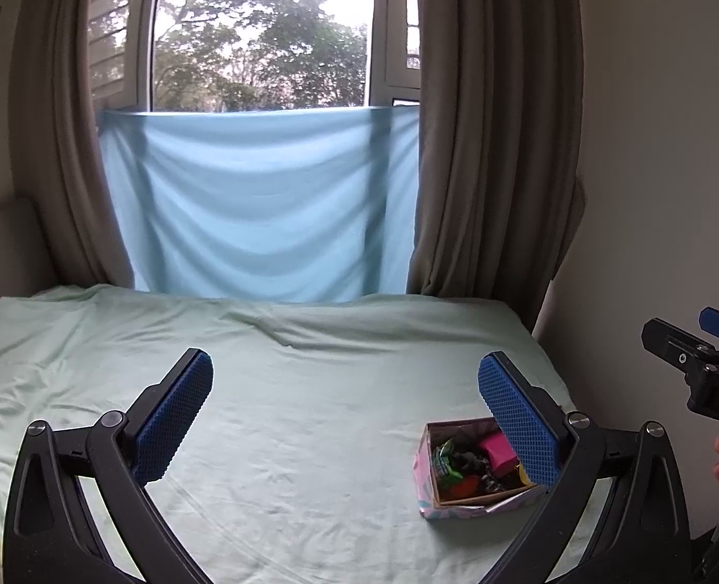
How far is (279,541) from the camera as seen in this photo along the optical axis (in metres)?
0.433

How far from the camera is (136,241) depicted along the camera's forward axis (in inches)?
40.66

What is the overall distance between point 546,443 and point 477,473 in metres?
0.575

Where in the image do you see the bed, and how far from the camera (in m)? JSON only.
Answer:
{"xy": [295, 411], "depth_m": 0.723}

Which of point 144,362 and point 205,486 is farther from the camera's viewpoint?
point 144,362

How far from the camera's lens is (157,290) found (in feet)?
3.740

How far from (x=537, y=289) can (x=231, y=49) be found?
1.370 m

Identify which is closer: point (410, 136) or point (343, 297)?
point (410, 136)

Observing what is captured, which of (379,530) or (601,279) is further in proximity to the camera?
(601,279)

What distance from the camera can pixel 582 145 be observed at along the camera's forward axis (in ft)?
2.453

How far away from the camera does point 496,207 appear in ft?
2.825

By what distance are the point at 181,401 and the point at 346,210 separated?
3.326ft

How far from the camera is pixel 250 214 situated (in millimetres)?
1030

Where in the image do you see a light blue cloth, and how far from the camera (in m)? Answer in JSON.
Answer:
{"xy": [259, 205], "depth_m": 1.018}

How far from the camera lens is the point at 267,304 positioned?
1.063 metres

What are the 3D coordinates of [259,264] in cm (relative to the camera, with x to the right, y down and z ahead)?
(-36.9, -9.9, 112.1)

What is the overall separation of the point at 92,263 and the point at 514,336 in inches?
64.42

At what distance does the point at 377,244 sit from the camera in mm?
1123

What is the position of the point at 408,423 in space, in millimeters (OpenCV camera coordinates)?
(119, 317, 704)
